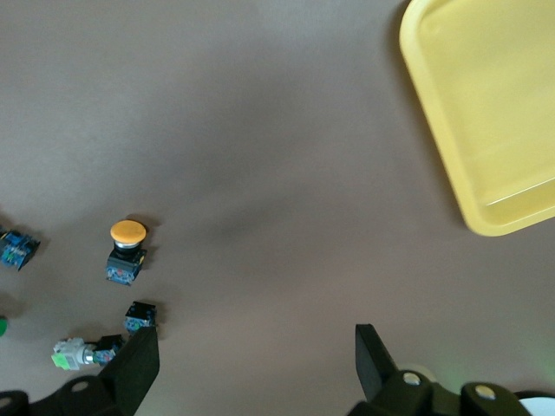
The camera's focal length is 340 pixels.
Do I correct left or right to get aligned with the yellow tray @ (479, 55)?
right
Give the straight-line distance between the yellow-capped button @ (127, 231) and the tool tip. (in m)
0.282m
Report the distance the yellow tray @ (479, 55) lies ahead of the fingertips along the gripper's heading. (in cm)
16.2cm
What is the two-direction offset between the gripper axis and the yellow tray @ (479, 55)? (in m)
0.196m to the right / 0.183m up
